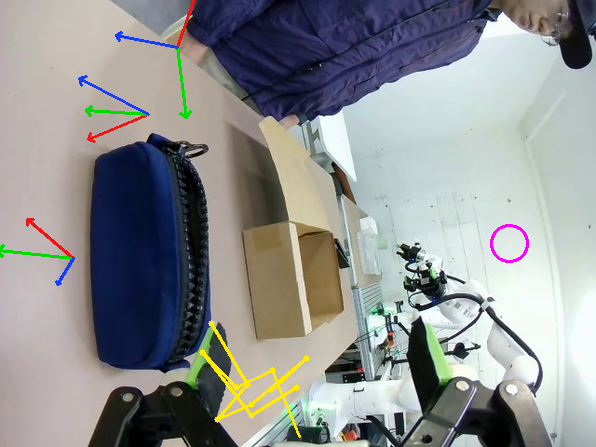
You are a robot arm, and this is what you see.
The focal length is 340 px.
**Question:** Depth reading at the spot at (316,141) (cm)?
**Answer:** 156.2 cm.

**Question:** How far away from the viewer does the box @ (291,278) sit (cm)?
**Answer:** 51.6 cm.

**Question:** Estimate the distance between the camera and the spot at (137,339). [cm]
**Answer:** 24.3 cm.

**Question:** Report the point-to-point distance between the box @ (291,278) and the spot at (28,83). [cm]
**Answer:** 43.7 cm.

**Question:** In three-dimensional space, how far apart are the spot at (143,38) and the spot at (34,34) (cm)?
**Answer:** 18.8 cm.

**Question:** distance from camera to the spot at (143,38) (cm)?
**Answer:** 38.7 cm.

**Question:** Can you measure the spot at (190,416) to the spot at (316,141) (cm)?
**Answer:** 154.9 cm.

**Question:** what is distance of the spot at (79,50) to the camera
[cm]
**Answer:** 28.0 cm.

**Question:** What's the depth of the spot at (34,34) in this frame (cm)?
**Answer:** 22.0 cm.

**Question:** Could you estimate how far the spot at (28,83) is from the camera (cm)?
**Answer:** 21.9 cm.

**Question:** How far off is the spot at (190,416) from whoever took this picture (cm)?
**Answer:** 9.1 cm.

